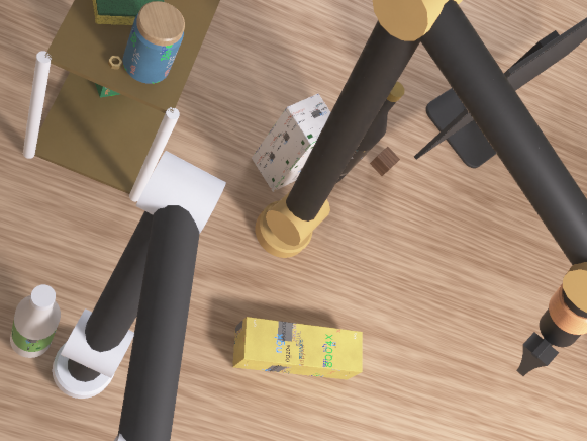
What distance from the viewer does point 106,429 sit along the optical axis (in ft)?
4.192

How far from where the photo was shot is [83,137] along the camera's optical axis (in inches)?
56.22

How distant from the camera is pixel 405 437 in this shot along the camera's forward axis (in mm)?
1438

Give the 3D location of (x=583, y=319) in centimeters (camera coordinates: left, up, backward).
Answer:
(-37.3, -12.7, -105.1)

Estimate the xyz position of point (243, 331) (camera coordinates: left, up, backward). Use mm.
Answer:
(80, -179, -1349)

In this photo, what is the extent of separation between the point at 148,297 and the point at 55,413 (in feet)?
1.614

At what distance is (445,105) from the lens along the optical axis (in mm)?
1729

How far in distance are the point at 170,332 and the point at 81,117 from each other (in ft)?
2.279

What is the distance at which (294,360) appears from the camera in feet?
4.429

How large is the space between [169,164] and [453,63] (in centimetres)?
33.8

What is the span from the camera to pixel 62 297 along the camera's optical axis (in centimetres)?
132.7

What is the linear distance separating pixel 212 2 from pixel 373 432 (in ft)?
2.485

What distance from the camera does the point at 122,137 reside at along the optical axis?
145.3 centimetres

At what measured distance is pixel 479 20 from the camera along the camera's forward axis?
1870 millimetres

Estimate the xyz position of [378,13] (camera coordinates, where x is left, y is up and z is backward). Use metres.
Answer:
(-0.098, 0.237, -0.946)

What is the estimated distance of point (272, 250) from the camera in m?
1.459
